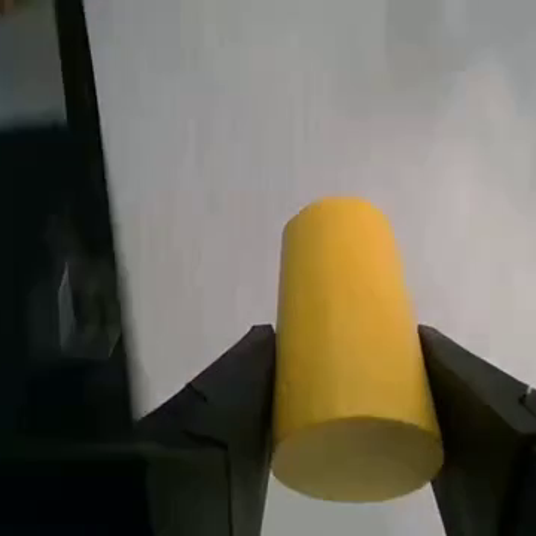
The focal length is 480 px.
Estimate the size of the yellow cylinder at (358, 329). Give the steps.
True size ≈ 6.6 cm
Endpoints: (358, 200), (358, 501)
Apparent size = 501 − 200 = 301 px
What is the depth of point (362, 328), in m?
0.088
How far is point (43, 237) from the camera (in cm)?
33.7
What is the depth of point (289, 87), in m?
0.341
